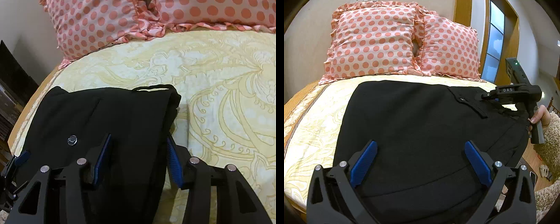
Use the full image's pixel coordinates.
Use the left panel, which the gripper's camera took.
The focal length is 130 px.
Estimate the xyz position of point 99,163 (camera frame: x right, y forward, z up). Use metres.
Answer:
(-0.026, 0.080, -0.035)

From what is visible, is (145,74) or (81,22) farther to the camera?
(81,22)

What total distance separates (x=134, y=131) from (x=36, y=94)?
639 millimetres

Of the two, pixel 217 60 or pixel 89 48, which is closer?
pixel 217 60

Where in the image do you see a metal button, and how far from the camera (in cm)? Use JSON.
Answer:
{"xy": [72, 140], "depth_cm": 14.7}

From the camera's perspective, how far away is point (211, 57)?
0.564ft

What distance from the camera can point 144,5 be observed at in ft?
1.023

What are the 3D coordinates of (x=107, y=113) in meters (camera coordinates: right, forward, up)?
(-0.034, 0.144, -0.002)

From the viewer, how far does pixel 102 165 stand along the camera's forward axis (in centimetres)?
8.5

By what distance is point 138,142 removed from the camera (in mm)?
108

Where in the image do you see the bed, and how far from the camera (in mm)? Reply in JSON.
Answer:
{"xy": [244, 96], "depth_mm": 113}

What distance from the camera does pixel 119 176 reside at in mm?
97

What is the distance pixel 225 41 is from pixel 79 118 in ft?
0.936

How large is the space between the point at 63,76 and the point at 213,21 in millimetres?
512

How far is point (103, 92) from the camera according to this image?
0.177m

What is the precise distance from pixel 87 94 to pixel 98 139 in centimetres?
9.0

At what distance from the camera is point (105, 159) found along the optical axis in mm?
94

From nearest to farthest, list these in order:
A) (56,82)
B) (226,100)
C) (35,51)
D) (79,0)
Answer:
(226,100), (79,0), (56,82), (35,51)

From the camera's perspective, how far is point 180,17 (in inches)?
9.72
